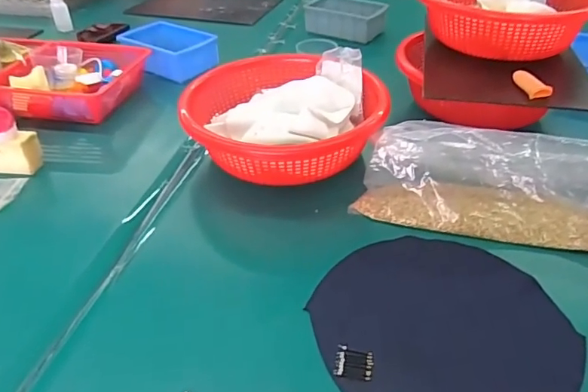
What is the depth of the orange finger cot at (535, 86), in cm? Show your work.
Edge pixels: (512, 73), (549, 96)
Actual span ≈ 5.0 cm
Span in the image = √((549 − 512)² + (96 − 73)²) = 44 px
Focal length ≈ 490 px
Depth = focal length × actual span / span in the image = 490 × 5.0 / 44 = 55.7 cm
